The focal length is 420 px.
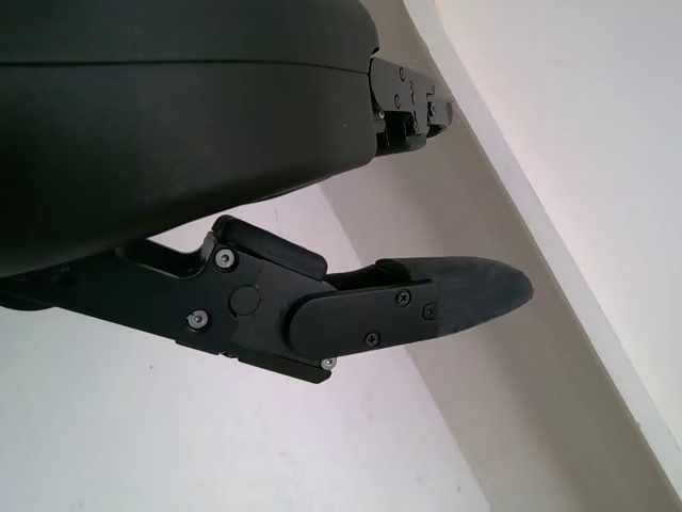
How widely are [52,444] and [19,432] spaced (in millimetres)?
14

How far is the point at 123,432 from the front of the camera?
0.21 meters

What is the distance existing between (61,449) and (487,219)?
1.470 ft

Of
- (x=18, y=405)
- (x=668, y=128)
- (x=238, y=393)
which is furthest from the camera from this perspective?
(x=668, y=128)

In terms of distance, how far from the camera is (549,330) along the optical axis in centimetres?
48.3

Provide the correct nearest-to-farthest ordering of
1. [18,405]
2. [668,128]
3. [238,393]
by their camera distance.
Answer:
1. [18,405]
2. [238,393]
3. [668,128]

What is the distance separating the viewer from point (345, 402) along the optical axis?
0.35 m

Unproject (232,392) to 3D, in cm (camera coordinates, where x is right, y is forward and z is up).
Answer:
(-6.8, 26.5, -8.9)

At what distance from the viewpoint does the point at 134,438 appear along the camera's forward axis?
21.0 cm

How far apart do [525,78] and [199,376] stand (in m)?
0.46

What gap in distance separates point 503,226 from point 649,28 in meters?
0.26

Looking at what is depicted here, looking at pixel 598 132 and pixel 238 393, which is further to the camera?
pixel 598 132

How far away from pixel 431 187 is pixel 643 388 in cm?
31.9

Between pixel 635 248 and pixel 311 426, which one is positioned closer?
pixel 311 426

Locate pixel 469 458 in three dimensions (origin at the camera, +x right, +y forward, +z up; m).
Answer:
(0.156, 0.503, -0.249)

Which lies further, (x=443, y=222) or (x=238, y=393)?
(x=443, y=222)

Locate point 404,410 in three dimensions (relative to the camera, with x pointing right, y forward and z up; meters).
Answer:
(0.065, 0.426, -0.161)

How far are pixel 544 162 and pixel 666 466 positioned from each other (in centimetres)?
35.2

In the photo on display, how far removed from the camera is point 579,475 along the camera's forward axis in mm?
487

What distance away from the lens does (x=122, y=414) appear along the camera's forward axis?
0.687 feet

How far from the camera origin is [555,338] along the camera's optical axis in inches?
18.96

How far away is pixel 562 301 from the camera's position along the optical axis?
47.6 centimetres

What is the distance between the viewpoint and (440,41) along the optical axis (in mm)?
478
